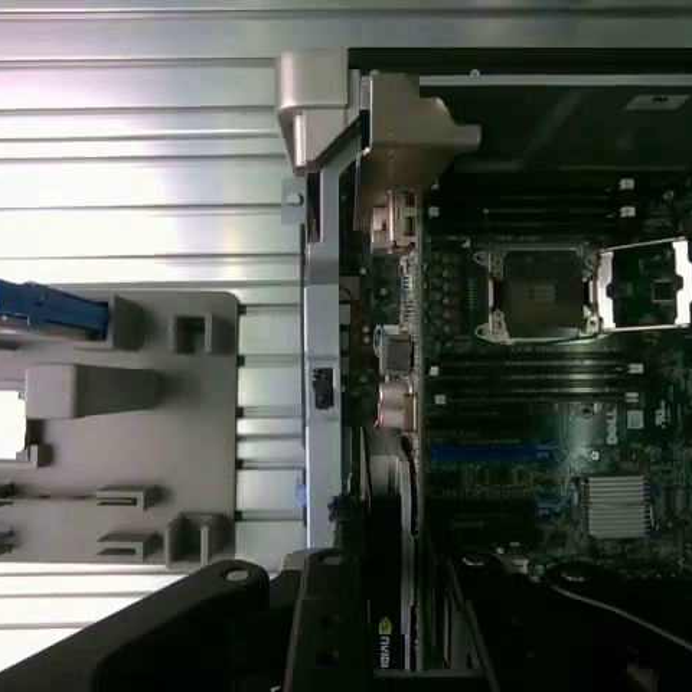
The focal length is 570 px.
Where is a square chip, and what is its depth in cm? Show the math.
Pixel: (542, 280)
Edge pixels: (503, 293), (583, 293)
Apparent size = 583 - 503 = 80 px
True size ≈ 6.0 cm
Distance = focal length · true size / apparent size = 570 · 6.0 / 80 = 42.8 cm
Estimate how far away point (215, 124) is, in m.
0.450
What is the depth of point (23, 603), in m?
0.436
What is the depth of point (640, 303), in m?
0.426
